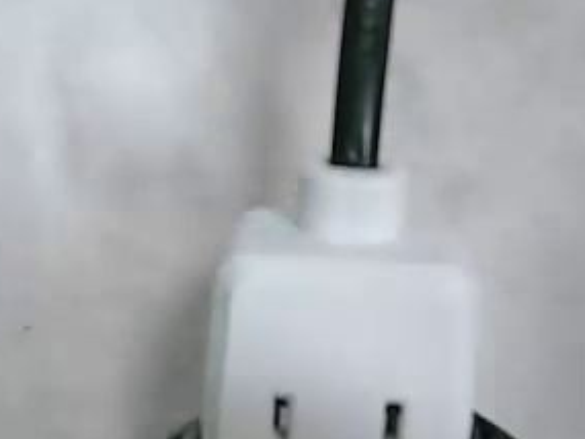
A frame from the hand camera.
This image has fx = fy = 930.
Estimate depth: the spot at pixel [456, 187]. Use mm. 111 mm
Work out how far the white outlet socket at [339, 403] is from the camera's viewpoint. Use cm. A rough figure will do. 10 cm
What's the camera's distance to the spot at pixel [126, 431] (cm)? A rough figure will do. 12 cm
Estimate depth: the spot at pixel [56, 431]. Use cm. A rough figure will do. 12 cm
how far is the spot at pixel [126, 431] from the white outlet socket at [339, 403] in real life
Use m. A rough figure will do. 0.04 m
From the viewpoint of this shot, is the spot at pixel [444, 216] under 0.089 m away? no
